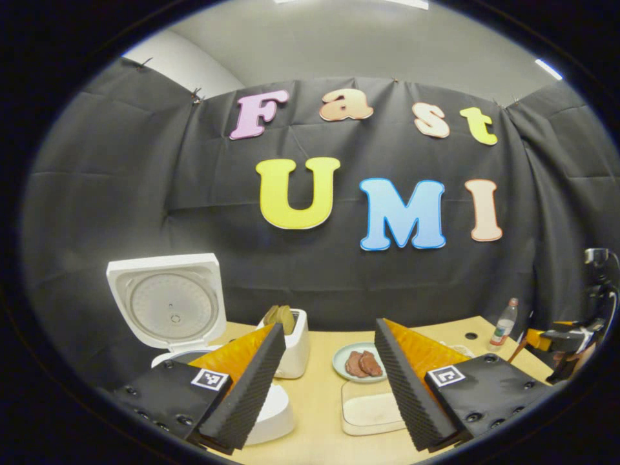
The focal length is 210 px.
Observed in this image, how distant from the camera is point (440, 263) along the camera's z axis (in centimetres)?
73.1

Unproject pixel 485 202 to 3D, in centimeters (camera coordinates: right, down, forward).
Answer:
(78.7, -15.9, 66.9)

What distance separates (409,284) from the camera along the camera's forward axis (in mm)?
761

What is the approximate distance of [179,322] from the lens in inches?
14.33

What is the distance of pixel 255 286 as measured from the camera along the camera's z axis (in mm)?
859

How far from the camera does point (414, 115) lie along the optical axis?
0.732m

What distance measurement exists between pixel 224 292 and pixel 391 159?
1006 mm

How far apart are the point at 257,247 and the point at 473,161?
3.598 ft

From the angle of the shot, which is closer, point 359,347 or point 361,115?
point 359,347

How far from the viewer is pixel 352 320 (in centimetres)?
81.1

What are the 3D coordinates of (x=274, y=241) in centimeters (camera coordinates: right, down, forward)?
(-14.9, 4.1, 84.6)

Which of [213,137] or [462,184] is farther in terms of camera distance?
[213,137]

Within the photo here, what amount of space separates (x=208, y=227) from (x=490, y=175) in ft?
4.483

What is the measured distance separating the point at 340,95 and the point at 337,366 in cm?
127.8

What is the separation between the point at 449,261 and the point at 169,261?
95.6 centimetres

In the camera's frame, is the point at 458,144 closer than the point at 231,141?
Yes

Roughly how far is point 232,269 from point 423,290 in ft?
2.753

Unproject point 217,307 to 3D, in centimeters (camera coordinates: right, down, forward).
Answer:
(-22.3, 20.2, 42.9)

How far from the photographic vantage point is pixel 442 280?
729mm

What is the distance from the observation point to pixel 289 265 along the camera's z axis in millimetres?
842

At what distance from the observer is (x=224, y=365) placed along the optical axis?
0.080 metres
